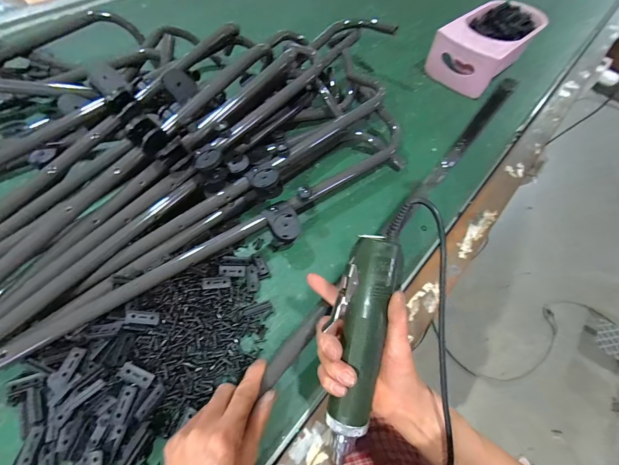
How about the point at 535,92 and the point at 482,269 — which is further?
the point at 482,269

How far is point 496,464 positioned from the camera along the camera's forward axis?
0.951 feet

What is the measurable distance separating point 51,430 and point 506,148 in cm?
79.5

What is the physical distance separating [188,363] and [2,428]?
19.0cm

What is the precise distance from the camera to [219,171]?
41.9cm

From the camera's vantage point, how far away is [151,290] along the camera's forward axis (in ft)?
1.197

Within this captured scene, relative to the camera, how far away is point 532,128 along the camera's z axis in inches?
23.61

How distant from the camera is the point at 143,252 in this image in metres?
0.387

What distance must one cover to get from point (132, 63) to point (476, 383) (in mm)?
1447

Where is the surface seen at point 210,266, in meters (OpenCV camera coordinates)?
(-0.134, 0.046, 0.398)

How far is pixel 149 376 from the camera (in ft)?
1.056

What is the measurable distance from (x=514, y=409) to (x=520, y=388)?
0.081m

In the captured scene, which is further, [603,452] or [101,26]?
[603,452]

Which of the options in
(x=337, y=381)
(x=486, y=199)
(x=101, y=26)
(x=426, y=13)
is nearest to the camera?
(x=337, y=381)

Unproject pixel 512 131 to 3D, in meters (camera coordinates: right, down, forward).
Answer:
(0.415, -0.205, 0.596)

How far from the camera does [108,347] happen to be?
1.085 ft

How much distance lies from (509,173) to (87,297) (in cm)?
67.7

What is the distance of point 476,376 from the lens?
113.2cm

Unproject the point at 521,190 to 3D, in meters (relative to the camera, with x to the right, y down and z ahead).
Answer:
(1.233, -0.241, 1.697)

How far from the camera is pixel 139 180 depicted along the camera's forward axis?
402mm

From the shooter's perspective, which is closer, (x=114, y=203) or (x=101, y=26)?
(x=114, y=203)

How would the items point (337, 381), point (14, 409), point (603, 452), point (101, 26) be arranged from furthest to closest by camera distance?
point (603, 452)
point (101, 26)
point (14, 409)
point (337, 381)

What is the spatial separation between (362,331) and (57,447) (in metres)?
0.329
